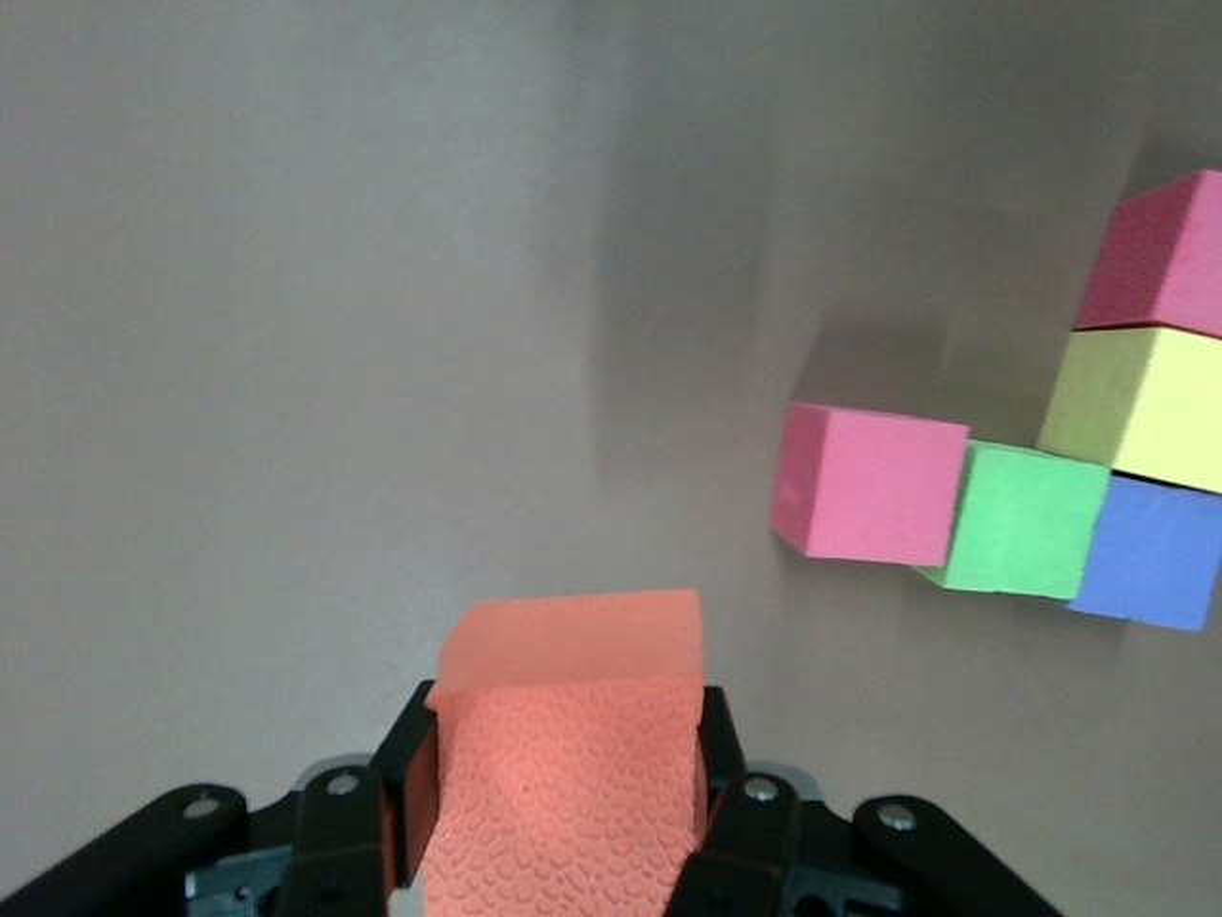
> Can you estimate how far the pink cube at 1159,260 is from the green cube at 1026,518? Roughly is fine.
Somewhere around 5 inches.
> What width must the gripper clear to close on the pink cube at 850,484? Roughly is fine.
Maybe 3 inches.
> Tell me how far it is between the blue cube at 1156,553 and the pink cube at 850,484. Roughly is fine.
5 inches or so.
